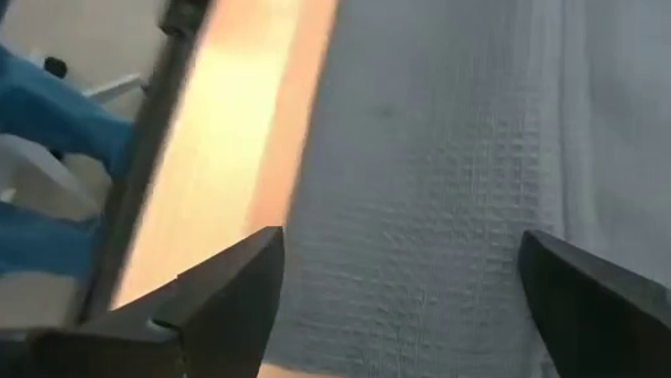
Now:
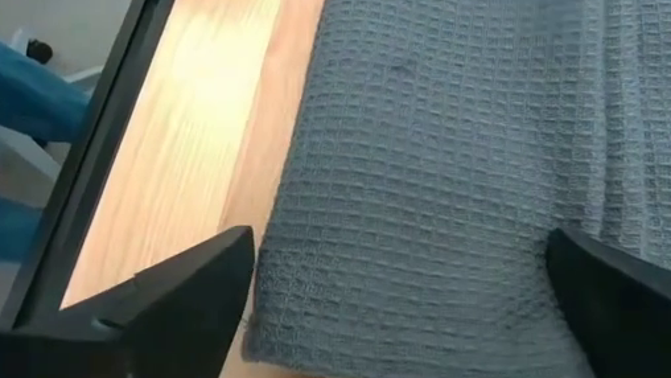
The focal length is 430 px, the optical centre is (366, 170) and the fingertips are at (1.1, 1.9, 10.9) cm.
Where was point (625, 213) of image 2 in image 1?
[579, 226]
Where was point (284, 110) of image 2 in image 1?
[294, 136]
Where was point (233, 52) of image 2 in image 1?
[251, 85]
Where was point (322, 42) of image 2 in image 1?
[323, 85]
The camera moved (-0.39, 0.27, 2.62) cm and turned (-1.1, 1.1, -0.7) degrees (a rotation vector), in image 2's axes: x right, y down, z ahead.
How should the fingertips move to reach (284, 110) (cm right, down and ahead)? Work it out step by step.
Same point in image 1: (294, 136)
Lens distortion: small
With the camera's turn undone = (294, 136) rotated by (1.1, -1.1, 0.7) degrees = (286, 127)
Disparity in y = 127 − 110 = 17 px
Pixels from centre = 127 − 170 = -43 px
Depth = (focal length × move down − pixels from centre × move ahead) / disparity = (430 × 0.27 − (-43) × 2.62) / 17 = (116.1 − (-112.66)) / 17 = 228.76 / 17 = 13.5 cm
Right of the camera = (x − centre x) × depth / focal length = (284 − 366) × 13.5 / 430 = -2.6 cm
Down from the camera = (y − centre y) × depth / focal length = (110 − 170) × 13.5 / 430 = -1.9 cm
Offset = (right, down, depth) − fingertips = (-2.6, -1.9, 13.5) − (1.1, 1.9, 10.9) = (-3.7, -3.8, 2.6) cm
Would closing now pinch that exact spot? no
